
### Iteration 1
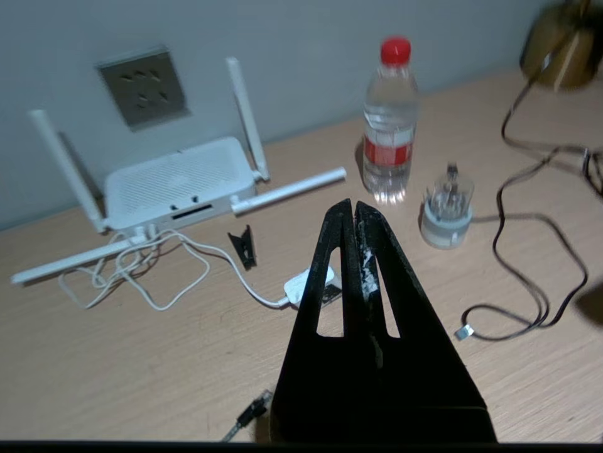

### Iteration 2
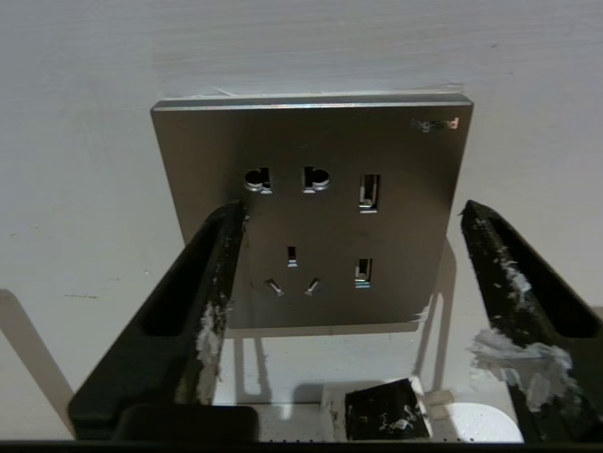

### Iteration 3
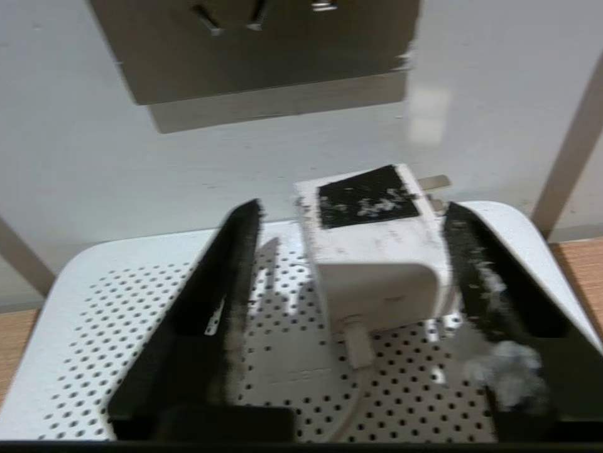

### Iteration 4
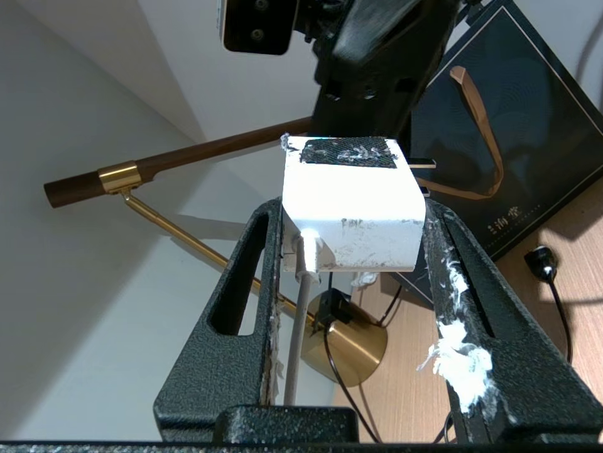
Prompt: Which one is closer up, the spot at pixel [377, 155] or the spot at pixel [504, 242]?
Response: The spot at pixel [377, 155] is closest.

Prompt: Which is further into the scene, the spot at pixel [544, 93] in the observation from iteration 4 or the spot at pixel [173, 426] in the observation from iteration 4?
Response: The spot at pixel [544, 93] in the observation from iteration 4 sits farther back.

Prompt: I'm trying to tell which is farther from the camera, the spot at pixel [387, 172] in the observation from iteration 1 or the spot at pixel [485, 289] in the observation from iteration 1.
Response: It's the spot at pixel [387, 172] in the observation from iteration 1.

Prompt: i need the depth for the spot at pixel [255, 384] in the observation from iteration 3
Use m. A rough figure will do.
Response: Looks like 0.15 m.

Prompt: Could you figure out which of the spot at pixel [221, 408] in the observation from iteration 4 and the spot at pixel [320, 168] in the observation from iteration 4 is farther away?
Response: It's the spot at pixel [320, 168] in the observation from iteration 4.

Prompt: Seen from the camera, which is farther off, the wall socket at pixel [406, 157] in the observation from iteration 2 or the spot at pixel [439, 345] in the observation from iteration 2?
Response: It would be the spot at pixel [439, 345] in the observation from iteration 2.

